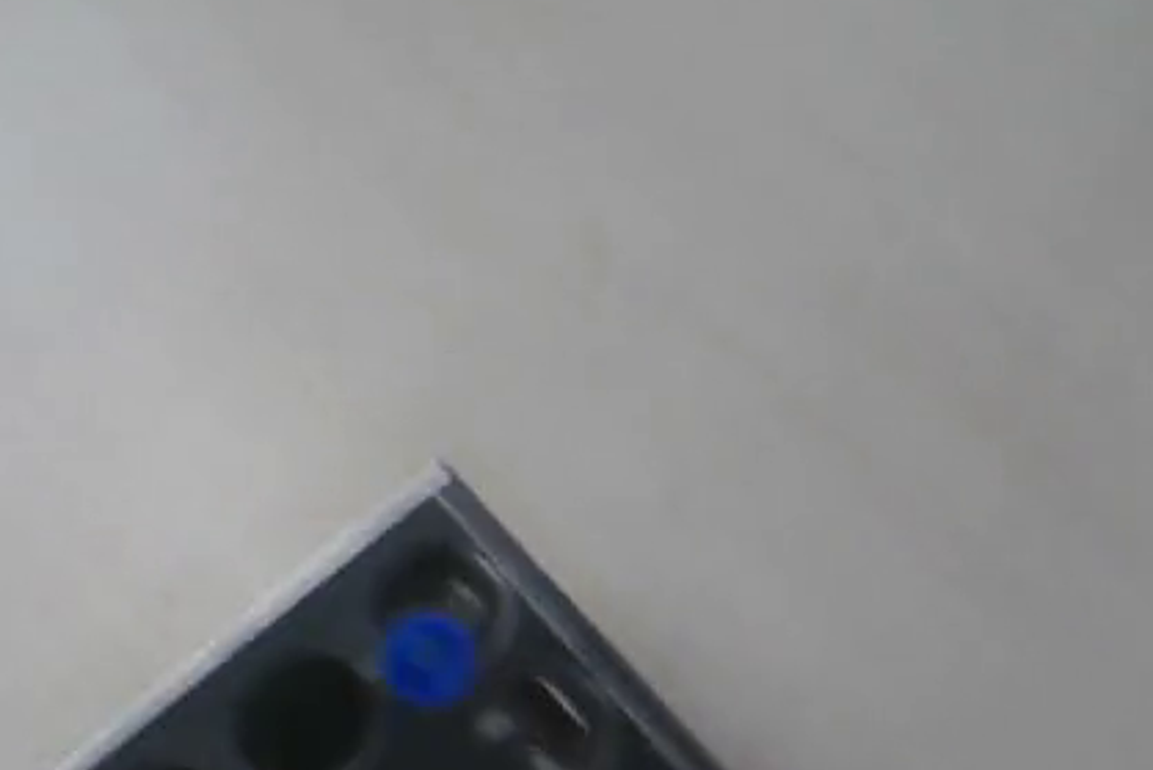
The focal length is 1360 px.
With the gripper opened to 0.9 inches, will the blue cap at (428, 652) fit between the fingers?
A: No
B: Yes
Answer:
B
camera to the blue cap at (428, 652) distance pls
A: 13.4 inches
B: 6.6 inches
C: 27.4 inches
D: 3.2 inches
Answer:
B
